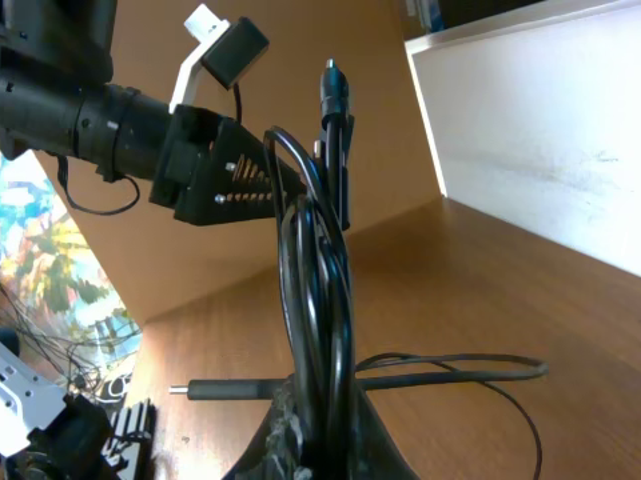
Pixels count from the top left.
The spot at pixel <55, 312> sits 258.8 centimeters from the camera.
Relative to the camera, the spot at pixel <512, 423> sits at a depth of 46.9 centimeters.
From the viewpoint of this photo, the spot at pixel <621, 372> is 48.0 centimeters away.
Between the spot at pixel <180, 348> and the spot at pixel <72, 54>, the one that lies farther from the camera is the spot at pixel <180, 348>.
